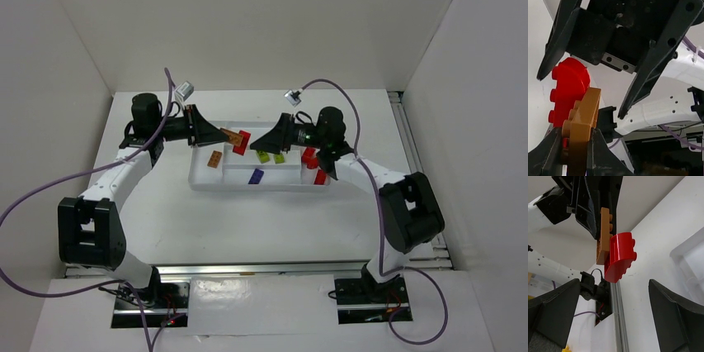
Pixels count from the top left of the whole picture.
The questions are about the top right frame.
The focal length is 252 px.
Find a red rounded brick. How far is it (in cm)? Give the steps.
Position in the image: (568, 88)
Endpoints: (550, 91), (585, 94)
Size in pixels = sqrt((585 - 550)^2 + (94 - 91)^2) = 35 px
Physical size: about 2.3 cm
Depth = focal length * physical size / size in pixels = 252 * 2.3 / 35 = 16.6 cm
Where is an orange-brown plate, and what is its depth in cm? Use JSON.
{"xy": [581, 132], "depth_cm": 11.9}
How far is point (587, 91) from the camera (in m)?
0.168
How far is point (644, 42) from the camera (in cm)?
26.2
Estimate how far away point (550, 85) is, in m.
0.672
